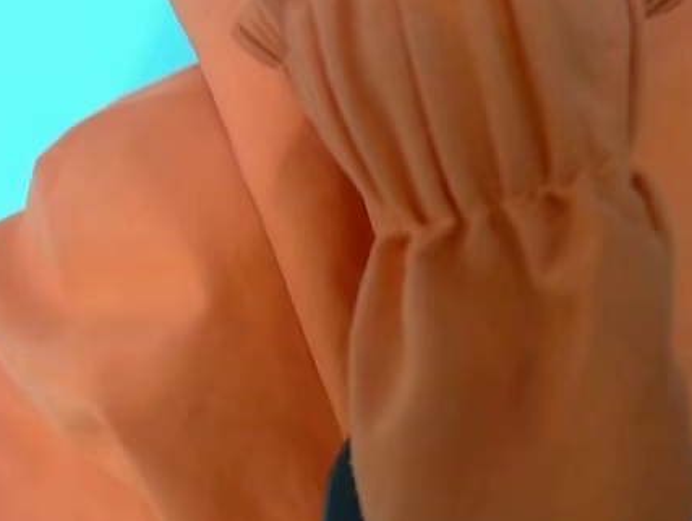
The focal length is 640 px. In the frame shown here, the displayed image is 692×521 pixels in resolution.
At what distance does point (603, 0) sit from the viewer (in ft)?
0.200

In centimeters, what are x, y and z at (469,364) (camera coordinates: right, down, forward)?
(1.3, 1.1, 6.6)

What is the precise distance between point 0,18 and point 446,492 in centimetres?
22.3

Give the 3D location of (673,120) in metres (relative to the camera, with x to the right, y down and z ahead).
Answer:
(0.051, -0.022, 0.098)

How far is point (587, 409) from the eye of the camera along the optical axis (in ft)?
0.212

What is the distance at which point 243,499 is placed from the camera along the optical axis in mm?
88

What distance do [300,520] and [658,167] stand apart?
3.02 inches

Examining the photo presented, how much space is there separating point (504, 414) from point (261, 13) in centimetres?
4.8

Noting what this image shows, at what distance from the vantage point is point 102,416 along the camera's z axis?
88mm

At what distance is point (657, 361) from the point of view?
6.5 centimetres

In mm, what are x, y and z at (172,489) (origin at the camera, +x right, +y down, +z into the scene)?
(-23, 31, 86)

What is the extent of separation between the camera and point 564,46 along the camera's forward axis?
0.210ft

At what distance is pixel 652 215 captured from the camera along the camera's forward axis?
0.225 ft

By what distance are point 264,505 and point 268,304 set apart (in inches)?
1.12

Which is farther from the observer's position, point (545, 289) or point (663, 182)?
point (663, 182)

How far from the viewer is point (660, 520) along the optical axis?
0.205 ft

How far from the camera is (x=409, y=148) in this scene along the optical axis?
2.70 inches

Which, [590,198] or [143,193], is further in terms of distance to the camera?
[143,193]

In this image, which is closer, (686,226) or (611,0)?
(611,0)

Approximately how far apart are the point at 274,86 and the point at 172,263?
1.21 inches
